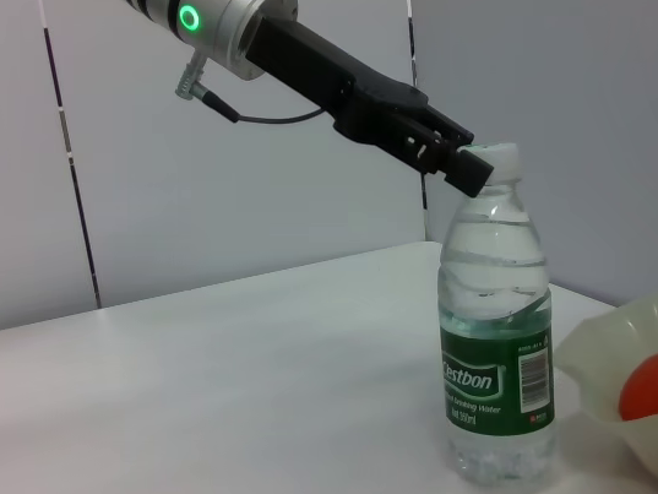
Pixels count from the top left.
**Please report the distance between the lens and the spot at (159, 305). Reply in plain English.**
About 81.0 cm.

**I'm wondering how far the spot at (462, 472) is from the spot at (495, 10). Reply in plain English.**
Best guess: 47.7 cm.

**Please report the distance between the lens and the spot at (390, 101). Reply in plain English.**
Around 37.2 cm.

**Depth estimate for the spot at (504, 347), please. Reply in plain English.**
It's about 37.1 cm away.

